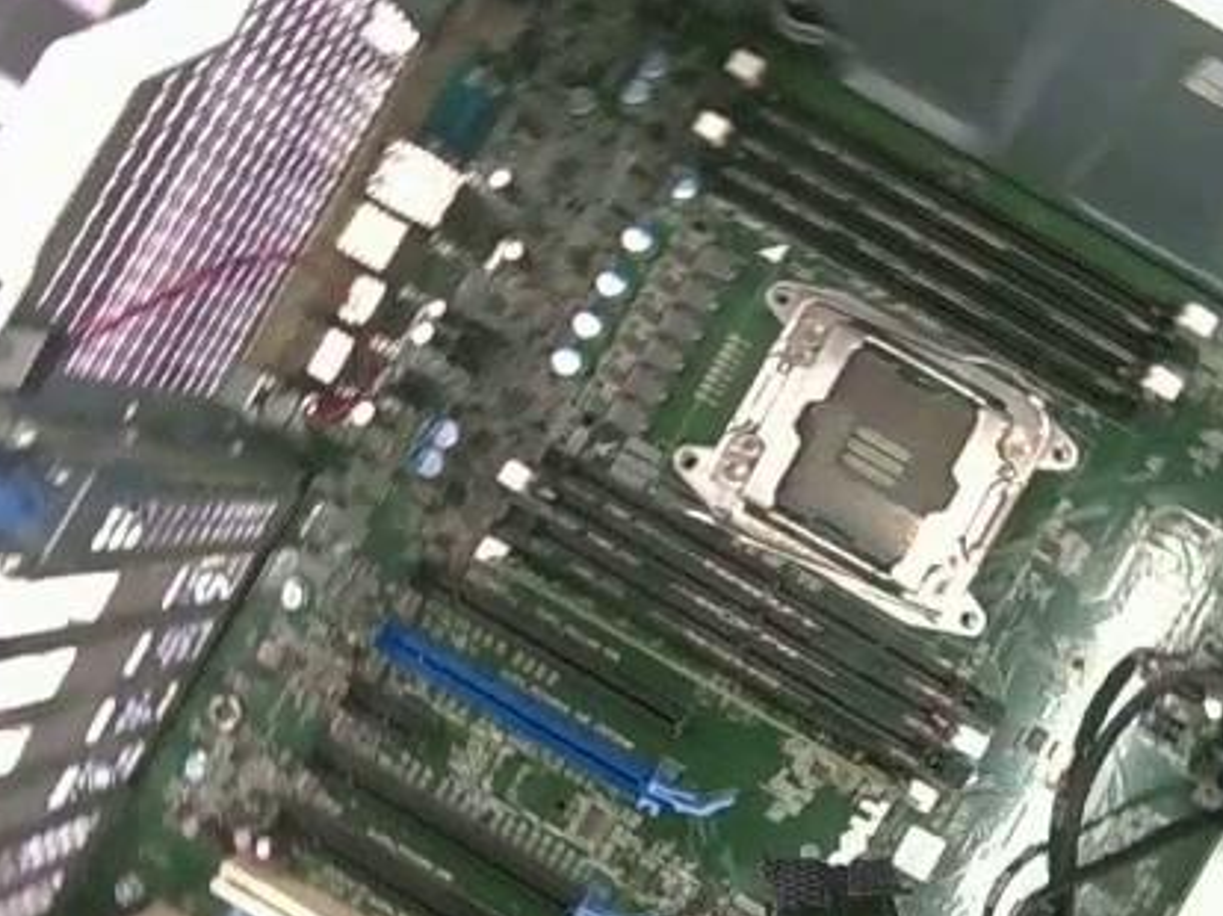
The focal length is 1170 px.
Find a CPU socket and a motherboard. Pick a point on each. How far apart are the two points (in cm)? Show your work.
CPU socket: at (878, 456), depth ≈ 34.1 cm
Motherboard: at (766, 459), depth ≈ 33.7 cm
Offset in the image plane ≈ 3.3 cm
Depth offset = 34.1 − 33.7 = 0.4 cm
Total distance = √(offset in the image plane² + depth offset²) = √(3.3² + 0.4²) = 3.3 cm
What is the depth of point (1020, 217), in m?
0.35
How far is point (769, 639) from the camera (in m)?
0.34
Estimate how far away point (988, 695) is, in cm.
33.1
